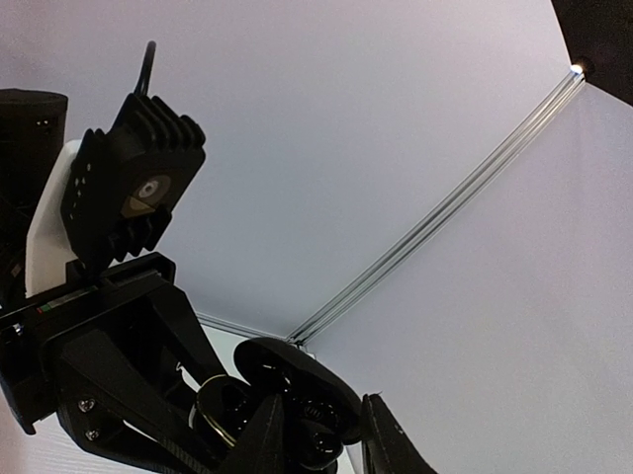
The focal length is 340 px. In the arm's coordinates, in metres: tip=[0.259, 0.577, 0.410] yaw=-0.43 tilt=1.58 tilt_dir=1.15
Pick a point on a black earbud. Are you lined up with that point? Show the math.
Black earbud: pixel (313, 435)
Spot straight below the gripper: (318, 412)
Error right in the picture: about 0.000 m
Error up in the picture: about -0.008 m
Picture right, in the arm's axes = (cos(yaw), sin(yaw)) = (cos(-0.43), sin(-0.43)) = (0.909, -0.417)
Picture up, in the arm's axes = (-sin(yaw), cos(yaw)) = (0.417, 0.909)
Move = error right * picture right + error up * picture up = 0.000 * (0.909, -0.417) + (-0.008) * (0.417, 0.909) = (-0.003, -0.007) m
Goal = tip + move = (0.259, 0.577) + (-0.003, -0.007) = (0.256, 0.570) m
Length of the move = sqrt((-0.003)^2 + (-0.007)^2) = 0.008 m
Lined up (within 0.02 m)? 0.008 < 0.02, so yes
